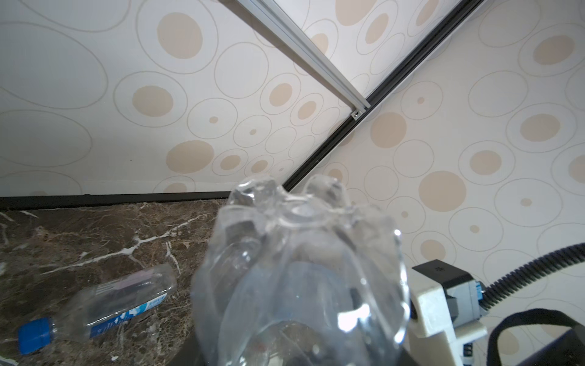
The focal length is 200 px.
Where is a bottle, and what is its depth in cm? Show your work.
Position in the image: (106, 304)
Endpoints: (85, 288), (106, 330)
Size in pixels = √((106 - 85)² + (330 - 288)²) = 47 px
True size ≈ 6.0 cm
Distance from the camera = focal length · true size / size in pixels = 200 · 6.0 / 47 = 25.5 cm
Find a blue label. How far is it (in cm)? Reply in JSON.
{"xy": [102, 327], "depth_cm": 26.7}
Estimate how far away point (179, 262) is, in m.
0.419
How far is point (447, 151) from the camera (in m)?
0.555
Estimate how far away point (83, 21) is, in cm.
23.1
